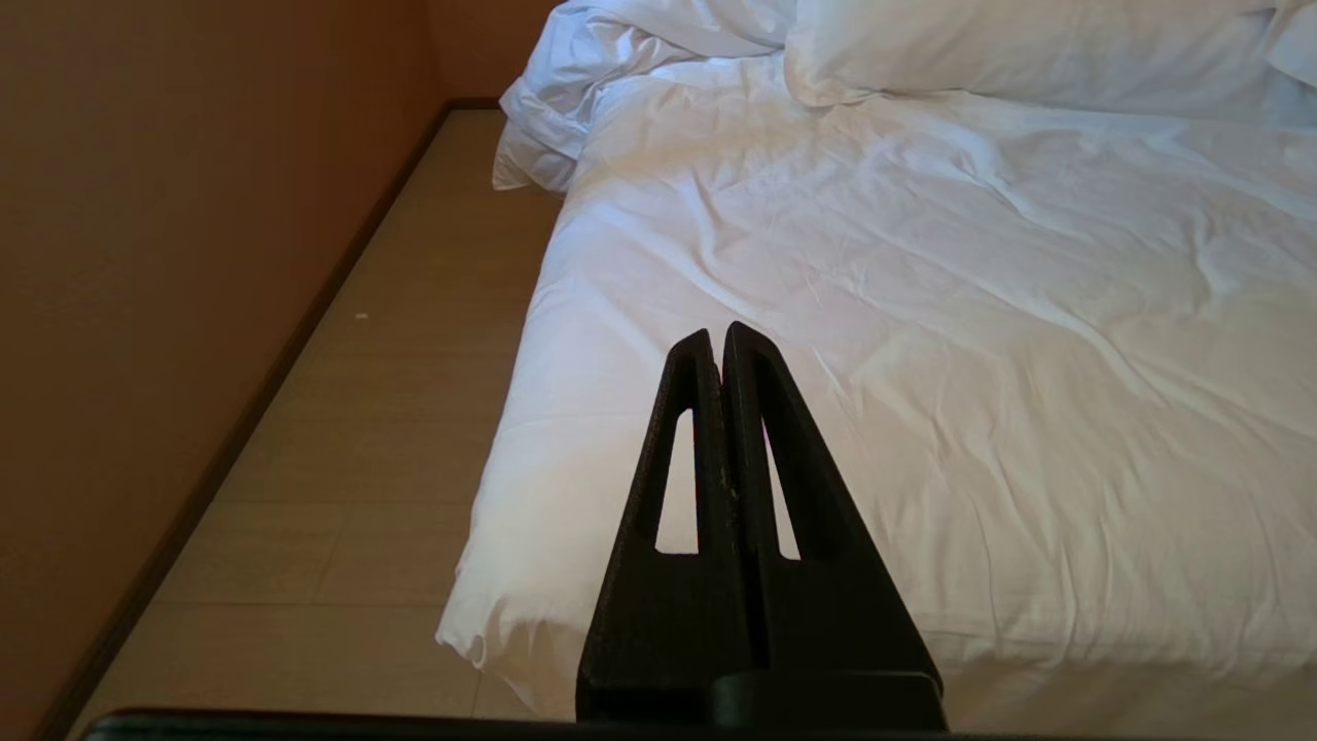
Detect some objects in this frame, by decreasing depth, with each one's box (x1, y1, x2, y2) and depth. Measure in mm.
- white pillow: [785, 0, 1317, 120]; 921 mm
- white duvet: [438, 56, 1317, 738]; 587 mm

